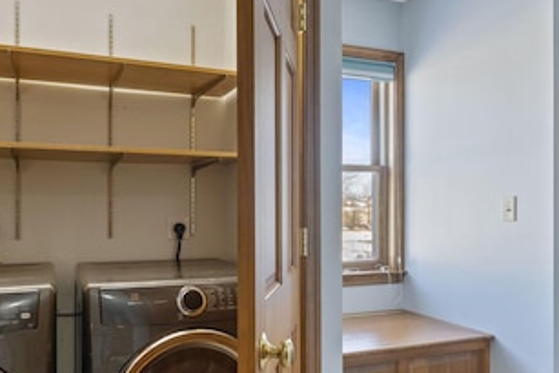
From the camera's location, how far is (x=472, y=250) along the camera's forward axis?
273cm

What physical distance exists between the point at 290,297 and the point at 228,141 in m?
1.22

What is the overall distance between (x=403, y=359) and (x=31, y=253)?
1.81 metres

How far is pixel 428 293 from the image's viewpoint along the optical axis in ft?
9.94

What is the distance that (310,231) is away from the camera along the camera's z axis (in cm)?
169

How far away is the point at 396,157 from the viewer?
327cm

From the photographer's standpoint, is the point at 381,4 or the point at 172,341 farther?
the point at 381,4

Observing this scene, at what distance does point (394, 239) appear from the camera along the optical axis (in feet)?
10.6

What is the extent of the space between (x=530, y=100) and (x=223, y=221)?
156 centimetres

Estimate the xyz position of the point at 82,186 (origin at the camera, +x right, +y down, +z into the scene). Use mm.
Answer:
(-928, 2, 2174)

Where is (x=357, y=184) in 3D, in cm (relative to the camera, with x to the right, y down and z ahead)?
(49, 0, 324)

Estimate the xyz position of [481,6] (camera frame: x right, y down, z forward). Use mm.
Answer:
(1035, -932, 2735)

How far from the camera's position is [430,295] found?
301 centimetres

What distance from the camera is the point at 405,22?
10.7 feet

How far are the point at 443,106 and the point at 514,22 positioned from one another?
0.57 meters

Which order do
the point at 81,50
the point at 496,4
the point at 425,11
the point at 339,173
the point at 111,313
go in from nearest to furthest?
the point at 111,313, the point at 339,173, the point at 81,50, the point at 496,4, the point at 425,11

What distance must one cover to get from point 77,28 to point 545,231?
2344 millimetres

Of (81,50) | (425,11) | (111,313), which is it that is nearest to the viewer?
(111,313)

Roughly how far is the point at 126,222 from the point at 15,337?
948 mm

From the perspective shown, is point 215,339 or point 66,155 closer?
point 215,339

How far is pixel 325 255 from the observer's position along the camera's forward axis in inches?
67.8

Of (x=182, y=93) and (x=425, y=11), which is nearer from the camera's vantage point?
(x=182, y=93)

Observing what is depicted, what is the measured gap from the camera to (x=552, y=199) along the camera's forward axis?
90.4 inches
